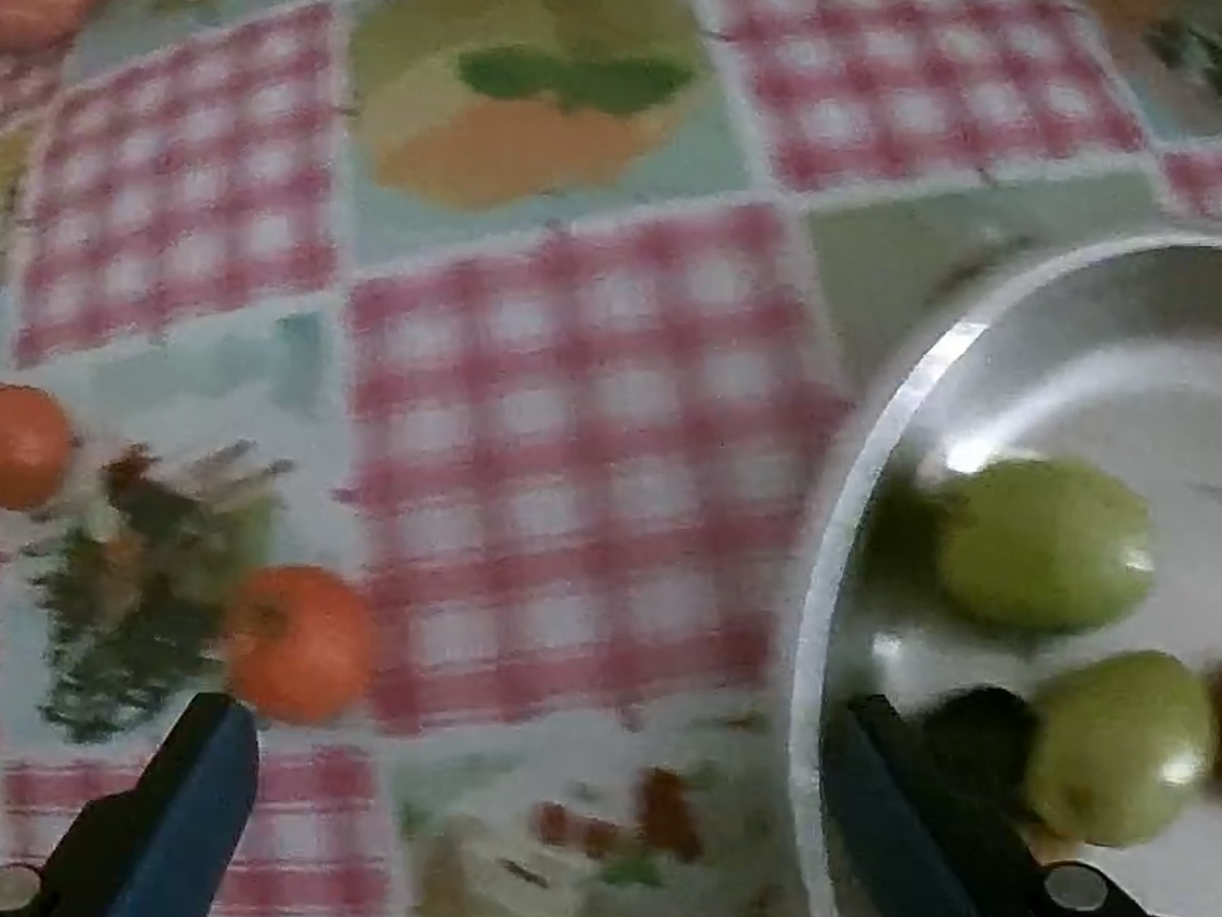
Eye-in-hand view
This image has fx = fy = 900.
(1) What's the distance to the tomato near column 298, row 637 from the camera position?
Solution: 18.5 cm, roughly.
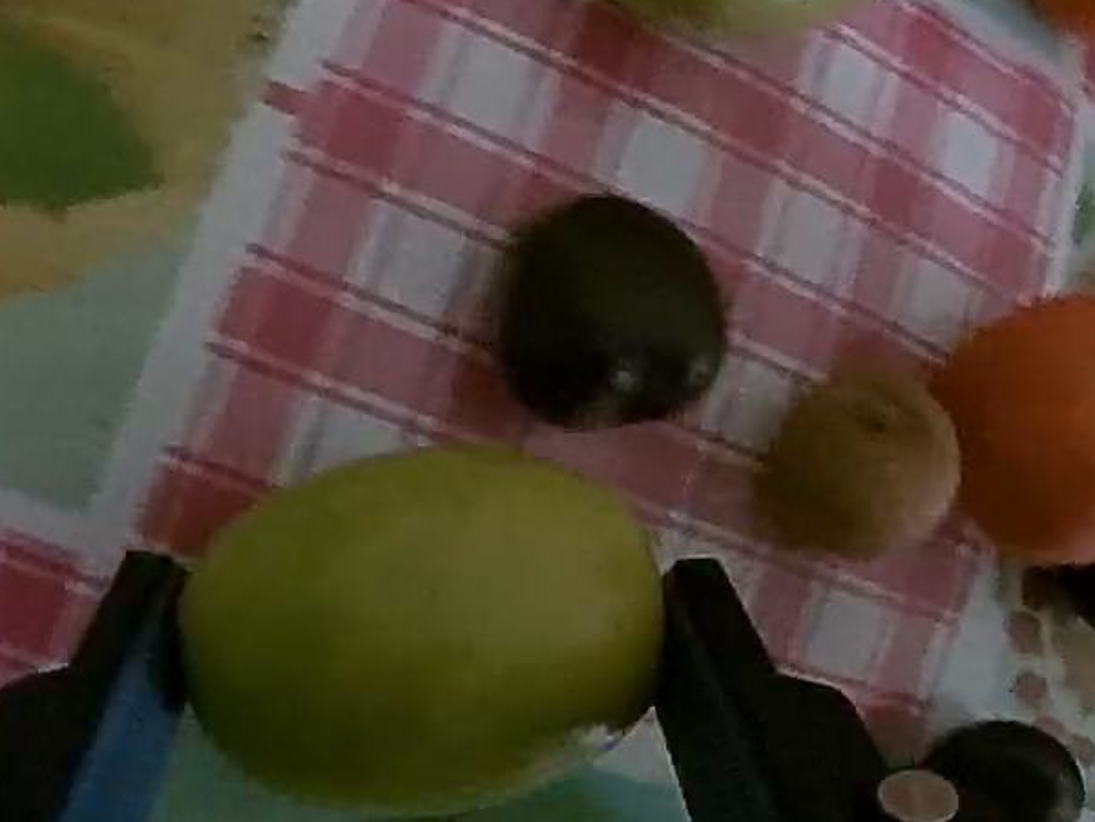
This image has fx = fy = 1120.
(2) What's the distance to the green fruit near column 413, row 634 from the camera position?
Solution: 9.6 cm, roughly.
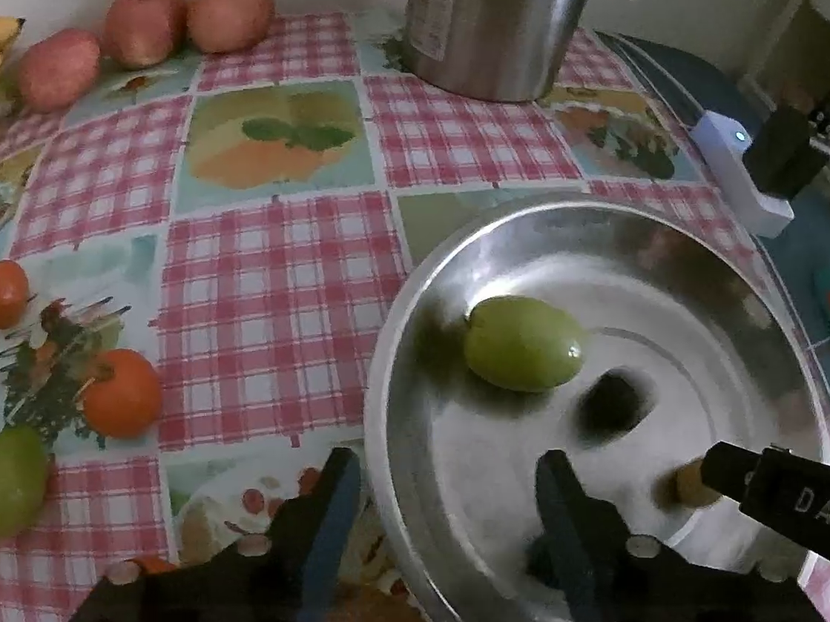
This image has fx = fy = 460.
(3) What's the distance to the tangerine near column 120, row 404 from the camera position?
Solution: 13.9 cm, roughly.
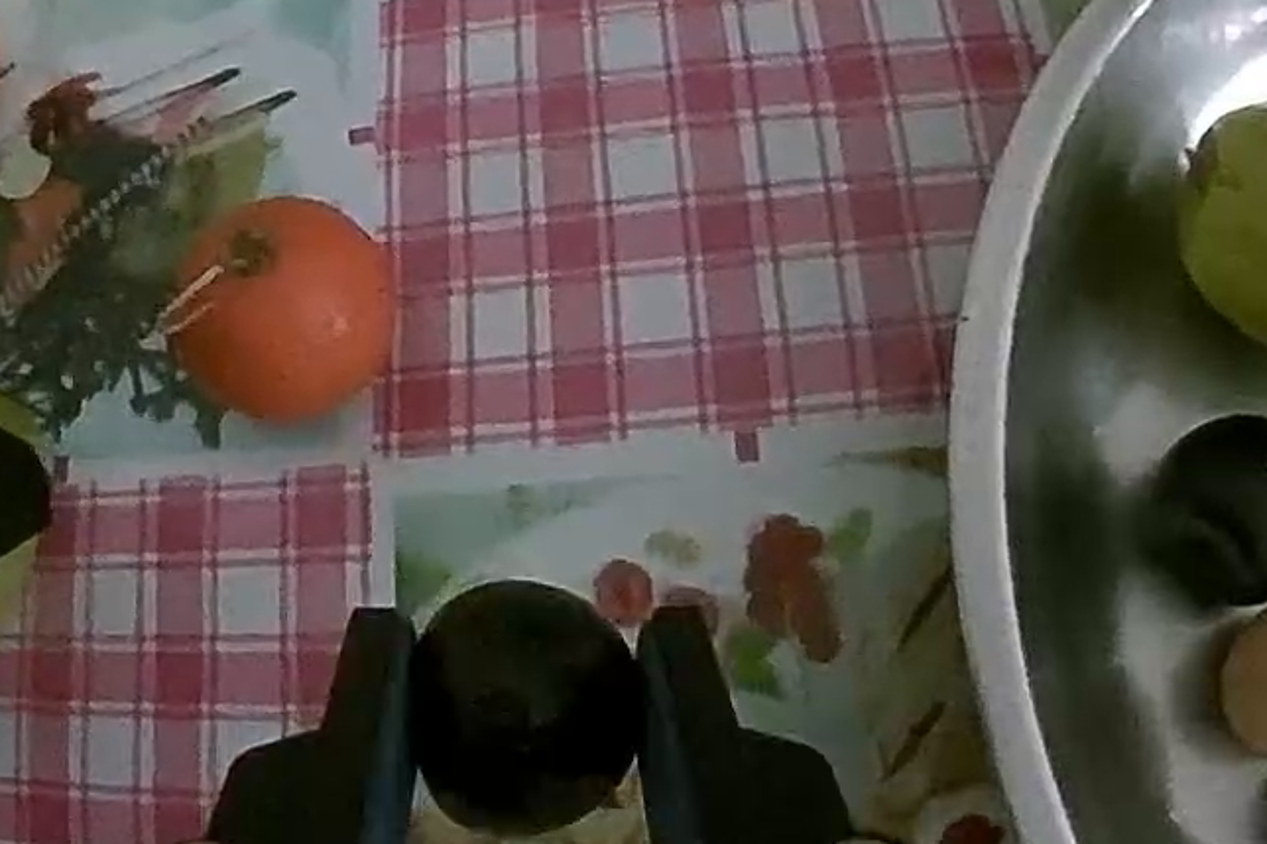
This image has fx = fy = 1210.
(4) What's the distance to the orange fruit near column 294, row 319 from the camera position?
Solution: 18.0 cm, roughly.
